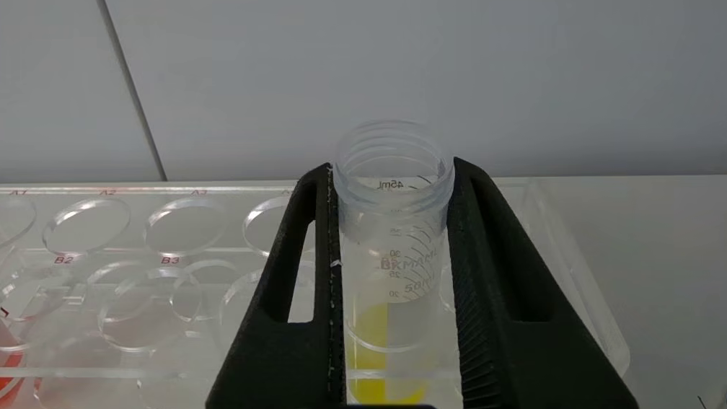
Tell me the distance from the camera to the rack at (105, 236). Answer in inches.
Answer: 10.2 inches
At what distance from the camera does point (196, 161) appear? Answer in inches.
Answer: 12.2 inches
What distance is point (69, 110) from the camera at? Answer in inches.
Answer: 11.2 inches
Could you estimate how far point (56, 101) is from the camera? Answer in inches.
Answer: 11.0 inches
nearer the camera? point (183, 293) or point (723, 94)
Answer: point (183, 293)
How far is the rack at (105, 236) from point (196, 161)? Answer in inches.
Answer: 3.0 inches
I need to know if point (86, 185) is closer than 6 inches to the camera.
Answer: nope
